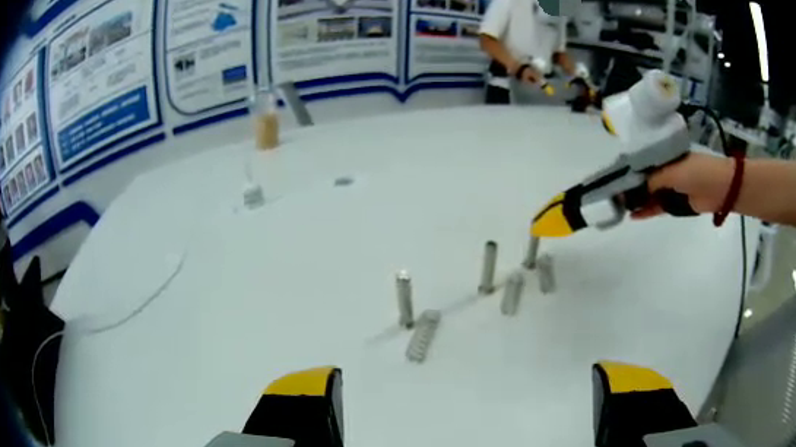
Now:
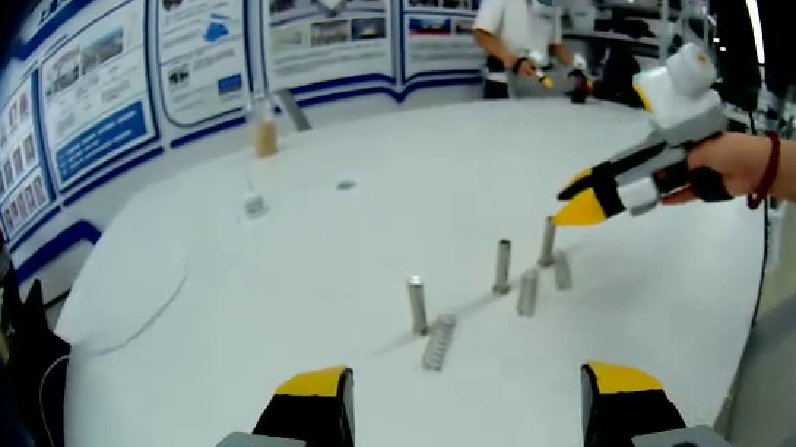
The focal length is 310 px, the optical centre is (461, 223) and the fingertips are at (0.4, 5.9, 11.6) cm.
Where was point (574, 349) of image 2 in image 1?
[555, 350]
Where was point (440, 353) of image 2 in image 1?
[423, 346]
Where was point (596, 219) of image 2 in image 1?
[564, 232]
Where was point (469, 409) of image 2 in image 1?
[451, 402]
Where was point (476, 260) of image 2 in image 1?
[464, 260]
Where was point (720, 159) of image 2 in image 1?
[683, 182]
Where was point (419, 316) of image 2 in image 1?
[406, 310]
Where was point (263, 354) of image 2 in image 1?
[255, 342]
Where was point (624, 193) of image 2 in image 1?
[586, 212]
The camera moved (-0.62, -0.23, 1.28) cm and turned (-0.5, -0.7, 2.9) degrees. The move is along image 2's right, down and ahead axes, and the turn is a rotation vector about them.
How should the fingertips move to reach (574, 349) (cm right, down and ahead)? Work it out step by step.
In image 1: (555, 350)
Lens distortion: too large to triangulate
Estimated depth ≈ 23.7 cm
Right of the camera ≈ 9.6 cm
Down from the camera ≈ 10.8 cm
From the fingertips = (right, down, depth) − fingertips = (9.6, 10.8, 23.7) − (0.4, 5.9, 11.6) = (9.2, 4.9, 12.1) cm
Between the fingers? no
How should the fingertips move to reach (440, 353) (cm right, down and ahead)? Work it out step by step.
In image 1: (423, 346)
Lens distortion: small
Corrected for the turn = (423, 346) rotated by (0.5, 0.7, -2.9) degrees = (433, 344)
Parallax in y = 344 − 353 = -9 px, too small to triangulate
Estimated depth ≈ 23.9 cm
Right of the camera ≈ -1.8 cm
Down from the camera ≈ 10.7 cm
From the fingertips = (right, down, depth) − fingertips = (-1.8, 10.7, 23.9) − (0.4, 5.9, 11.6) = (-2.2, 4.8, 12.3) cm
Between the fingers? no
